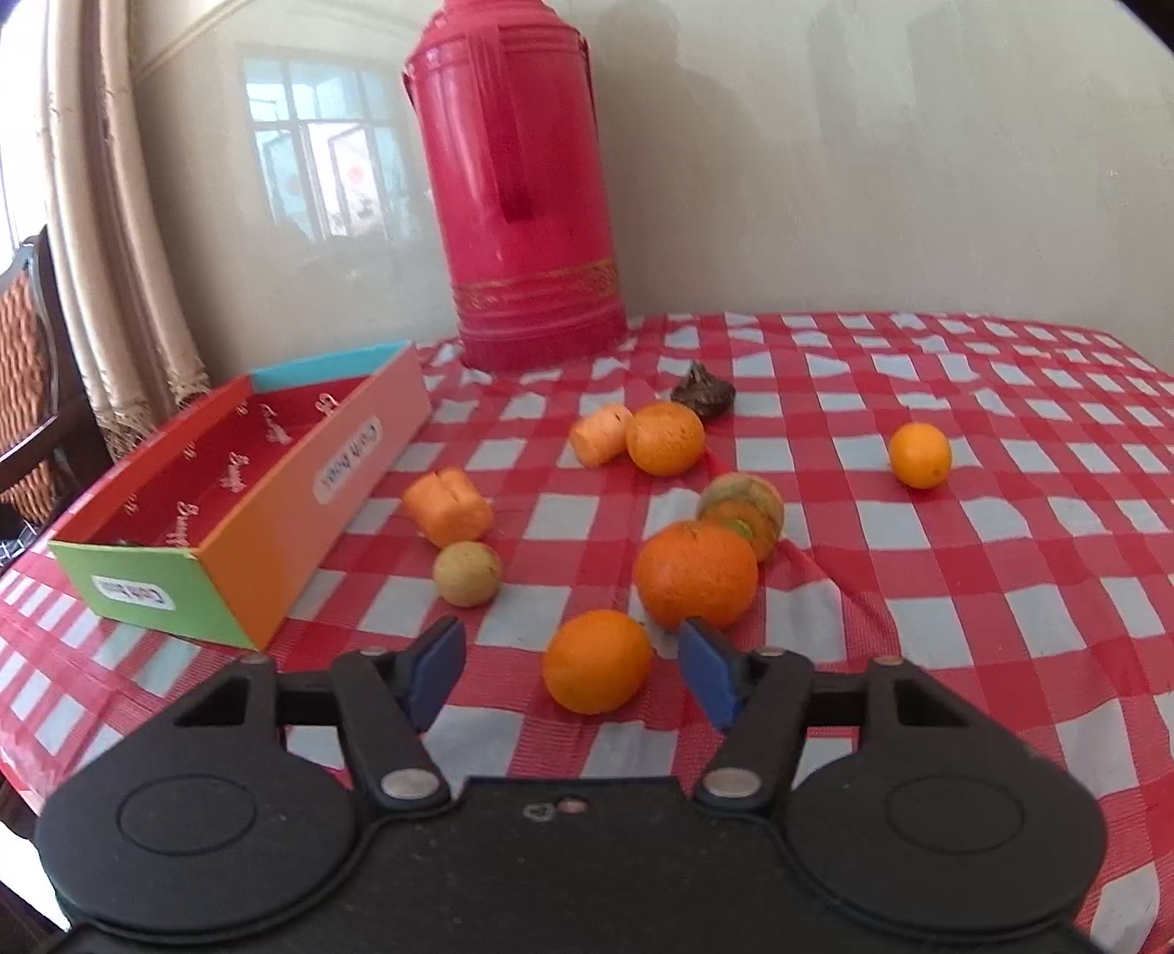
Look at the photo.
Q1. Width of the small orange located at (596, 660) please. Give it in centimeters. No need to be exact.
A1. 3 centimeters

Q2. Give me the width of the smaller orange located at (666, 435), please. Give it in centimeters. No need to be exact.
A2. 4 centimeters

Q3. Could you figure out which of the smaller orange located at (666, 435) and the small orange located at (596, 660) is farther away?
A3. The smaller orange

